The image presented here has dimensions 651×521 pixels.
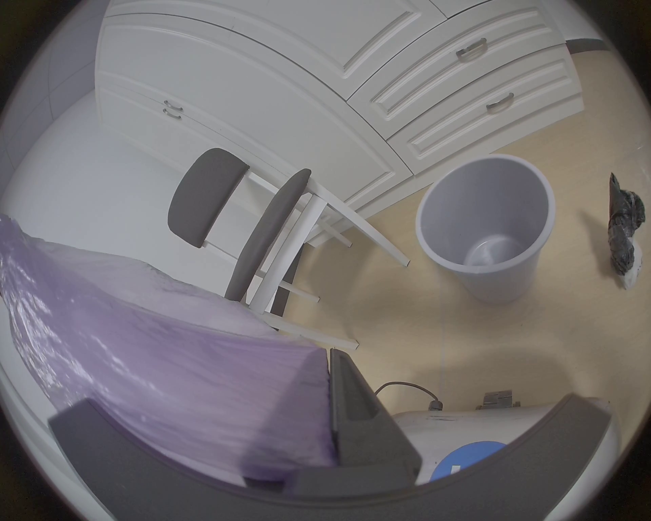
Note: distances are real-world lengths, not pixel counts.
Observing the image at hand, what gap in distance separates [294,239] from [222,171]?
47.2cm

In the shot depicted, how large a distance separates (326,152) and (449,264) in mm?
586

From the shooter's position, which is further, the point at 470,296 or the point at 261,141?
the point at 261,141

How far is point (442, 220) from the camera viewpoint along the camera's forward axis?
12.56 inches

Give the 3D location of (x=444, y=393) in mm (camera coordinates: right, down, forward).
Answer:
(270, 301, 293)

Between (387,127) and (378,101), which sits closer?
(378,101)

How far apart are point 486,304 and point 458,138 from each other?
0.52 meters

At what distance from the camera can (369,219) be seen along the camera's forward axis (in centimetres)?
85.7

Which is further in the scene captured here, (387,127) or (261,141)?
(261,141)

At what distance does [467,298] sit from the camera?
1.166ft

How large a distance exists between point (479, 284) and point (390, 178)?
1.838 feet

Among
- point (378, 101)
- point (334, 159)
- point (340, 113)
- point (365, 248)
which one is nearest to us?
point (378, 101)

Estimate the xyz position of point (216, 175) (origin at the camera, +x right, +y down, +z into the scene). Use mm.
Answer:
(-415, -327, 563)

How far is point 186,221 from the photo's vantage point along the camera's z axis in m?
0.56

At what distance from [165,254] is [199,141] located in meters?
0.62

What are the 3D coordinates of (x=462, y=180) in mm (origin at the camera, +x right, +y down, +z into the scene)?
(269, -157, 272)

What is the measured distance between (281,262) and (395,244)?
449 mm

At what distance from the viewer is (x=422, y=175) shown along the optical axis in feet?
1.93

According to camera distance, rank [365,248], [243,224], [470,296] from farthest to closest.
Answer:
[243,224], [365,248], [470,296]

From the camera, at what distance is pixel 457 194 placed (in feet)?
0.96

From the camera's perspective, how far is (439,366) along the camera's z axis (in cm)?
33.6

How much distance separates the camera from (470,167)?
244 millimetres

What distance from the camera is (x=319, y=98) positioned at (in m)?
0.42
